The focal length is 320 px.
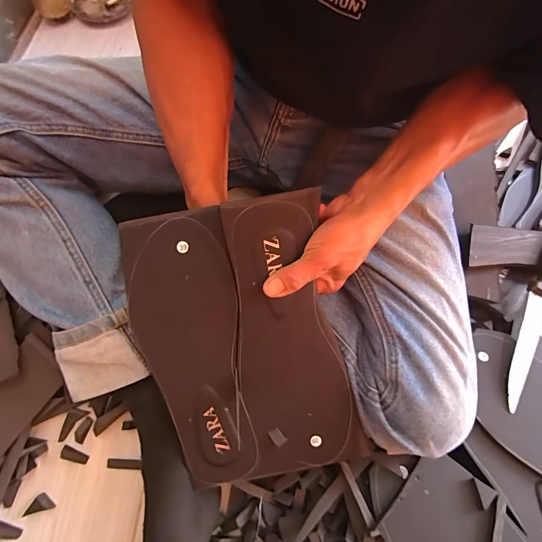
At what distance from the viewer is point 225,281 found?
0.972 ft

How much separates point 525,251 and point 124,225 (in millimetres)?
465

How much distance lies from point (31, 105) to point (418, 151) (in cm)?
37.7

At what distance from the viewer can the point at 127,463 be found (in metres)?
0.385

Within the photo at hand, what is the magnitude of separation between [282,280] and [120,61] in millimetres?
315

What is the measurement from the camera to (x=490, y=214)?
0.423m

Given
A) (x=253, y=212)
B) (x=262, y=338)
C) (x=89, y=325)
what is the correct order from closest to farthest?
(x=253, y=212)
(x=262, y=338)
(x=89, y=325)

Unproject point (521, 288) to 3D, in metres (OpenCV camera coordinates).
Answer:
(0.327, 0.021, 0.398)

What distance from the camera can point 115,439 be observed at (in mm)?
388

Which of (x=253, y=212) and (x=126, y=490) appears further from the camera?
(x=126, y=490)

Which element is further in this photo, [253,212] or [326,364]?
[326,364]

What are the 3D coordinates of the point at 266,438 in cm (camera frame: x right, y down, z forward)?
(-0.2, 15.9, 31.4)

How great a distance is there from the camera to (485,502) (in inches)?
11.38

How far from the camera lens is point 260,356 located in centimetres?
30.3

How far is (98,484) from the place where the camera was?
377 mm

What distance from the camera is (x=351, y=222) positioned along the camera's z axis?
26.2cm

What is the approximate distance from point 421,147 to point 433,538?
1.158 ft

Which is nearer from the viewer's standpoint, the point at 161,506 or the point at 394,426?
the point at 394,426

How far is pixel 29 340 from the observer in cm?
38.6

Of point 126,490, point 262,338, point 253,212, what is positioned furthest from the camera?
point 126,490

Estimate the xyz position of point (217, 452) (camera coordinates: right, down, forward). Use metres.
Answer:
(-0.050, 0.172, 0.317)

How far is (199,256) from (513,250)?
380 millimetres

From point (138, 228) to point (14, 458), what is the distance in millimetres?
294
